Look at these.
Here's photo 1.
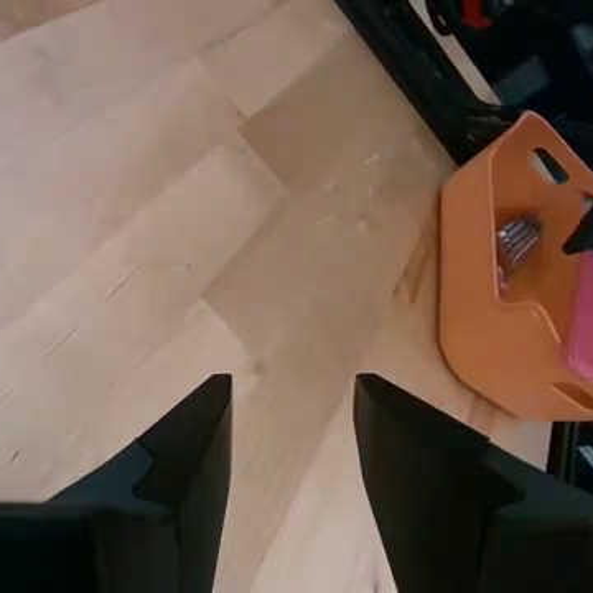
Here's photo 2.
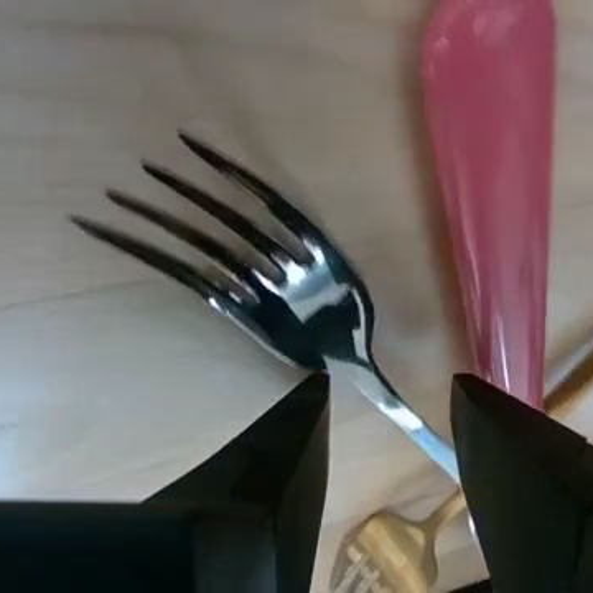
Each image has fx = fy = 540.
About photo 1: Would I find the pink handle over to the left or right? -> right
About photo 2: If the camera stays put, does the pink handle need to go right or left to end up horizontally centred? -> left
